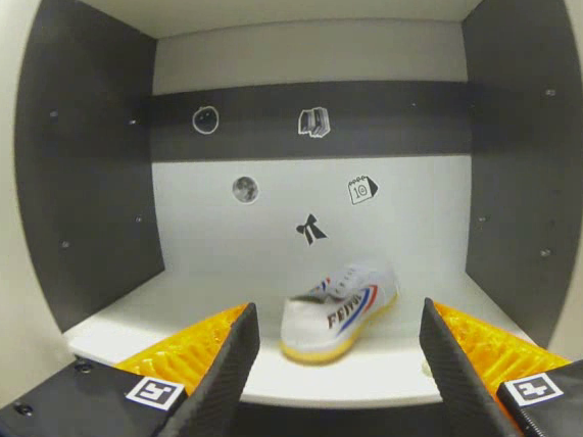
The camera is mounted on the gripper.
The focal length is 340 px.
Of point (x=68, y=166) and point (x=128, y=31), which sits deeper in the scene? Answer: point (x=128, y=31)
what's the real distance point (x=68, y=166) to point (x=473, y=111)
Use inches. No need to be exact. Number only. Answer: 21
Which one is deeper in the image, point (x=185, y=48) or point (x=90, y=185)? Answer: point (x=185, y=48)
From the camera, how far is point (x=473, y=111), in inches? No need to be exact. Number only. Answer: 15
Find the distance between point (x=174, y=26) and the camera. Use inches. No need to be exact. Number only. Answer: 16
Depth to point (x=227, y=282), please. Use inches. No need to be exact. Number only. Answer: 20
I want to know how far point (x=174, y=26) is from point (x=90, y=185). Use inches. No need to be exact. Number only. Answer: 12
